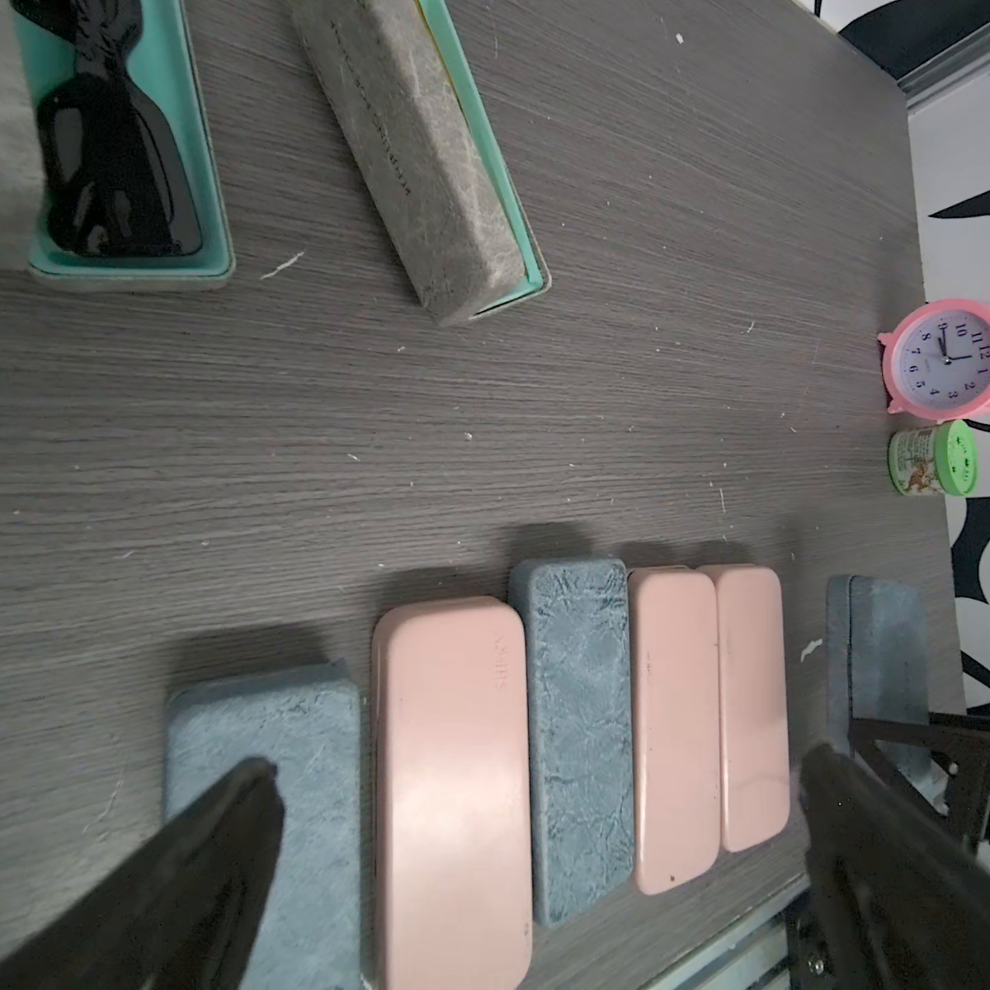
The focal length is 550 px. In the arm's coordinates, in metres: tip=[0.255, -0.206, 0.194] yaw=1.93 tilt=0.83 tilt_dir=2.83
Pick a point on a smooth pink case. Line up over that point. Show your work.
Smooth pink case: at (445, 648)
Where the gripper would land: (314, 668)
Gap right in the picture ≈ 0.052 m
Gap up in the picture ≈ 0.004 m
Picture right, in the arm's axes = (cos(yaw), sin(yaw)) = (cos(1.93), sin(1.93)) = (-0.352, 0.936)
Picture up, in the arm's axes = (-sin(yaw), cos(yaw)) = (-0.936, -0.352)
Move = gap right × picture right + gap up × picture up = 0.052 × (-0.352, 0.936) + 0.004 × (-0.936, -0.352) = (-0.022, 0.047) m
New position = tip + move = (0.255, -0.206) + (-0.022, 0.047) = (0.233, -0.159) m
Distance to move = √((-0.022)² + 0.047²) = 0.052 m
Lined up already (within 0.02 m)? 0.052 ≥ 0.02, so no
